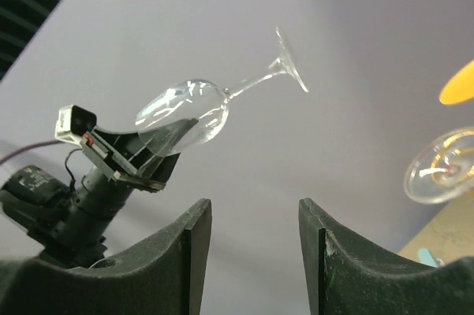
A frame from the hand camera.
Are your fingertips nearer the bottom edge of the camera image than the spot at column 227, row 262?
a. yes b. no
b
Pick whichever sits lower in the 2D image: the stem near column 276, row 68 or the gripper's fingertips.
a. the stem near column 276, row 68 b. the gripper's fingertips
b
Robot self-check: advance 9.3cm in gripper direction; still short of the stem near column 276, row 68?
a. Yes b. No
a
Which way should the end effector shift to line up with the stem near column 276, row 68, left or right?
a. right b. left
a
